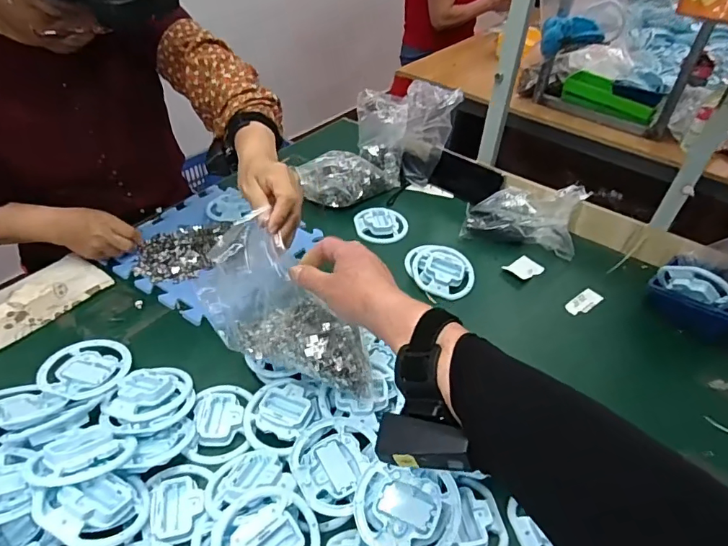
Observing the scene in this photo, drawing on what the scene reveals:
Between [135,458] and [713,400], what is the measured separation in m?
0.773

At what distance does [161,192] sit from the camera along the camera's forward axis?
98.7cm

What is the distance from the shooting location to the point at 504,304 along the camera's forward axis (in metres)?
0.812

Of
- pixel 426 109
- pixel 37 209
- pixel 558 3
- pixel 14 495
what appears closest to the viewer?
pixel 14 495

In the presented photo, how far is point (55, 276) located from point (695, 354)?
40.56 inches

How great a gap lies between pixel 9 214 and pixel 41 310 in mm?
161

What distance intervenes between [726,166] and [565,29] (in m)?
0.551

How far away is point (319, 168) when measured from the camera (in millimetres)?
985

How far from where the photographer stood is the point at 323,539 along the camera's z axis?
509mm

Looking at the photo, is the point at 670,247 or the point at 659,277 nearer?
the point at 659,277

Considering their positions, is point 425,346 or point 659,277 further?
point 659,277

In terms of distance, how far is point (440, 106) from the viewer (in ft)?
3.221

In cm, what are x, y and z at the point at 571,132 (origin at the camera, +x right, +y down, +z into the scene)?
(62.8, -42.5, 145.0)

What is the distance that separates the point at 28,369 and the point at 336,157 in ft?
2.135

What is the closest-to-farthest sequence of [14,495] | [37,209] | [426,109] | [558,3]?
1. [14,495]
2. [37,209]
3. [426,109]
4. [558,3]

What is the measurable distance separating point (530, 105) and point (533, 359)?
3.307ft

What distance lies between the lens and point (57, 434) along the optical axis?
1.741 ft

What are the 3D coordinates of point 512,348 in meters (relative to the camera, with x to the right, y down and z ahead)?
(0.235, 0.119, 0.758)

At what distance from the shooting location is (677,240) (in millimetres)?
852

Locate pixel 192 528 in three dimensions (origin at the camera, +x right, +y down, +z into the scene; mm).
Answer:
(-178, 265, 498)

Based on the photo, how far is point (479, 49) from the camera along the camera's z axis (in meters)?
1.613

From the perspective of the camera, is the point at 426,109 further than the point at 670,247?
Yes

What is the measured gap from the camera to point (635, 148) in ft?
4.473
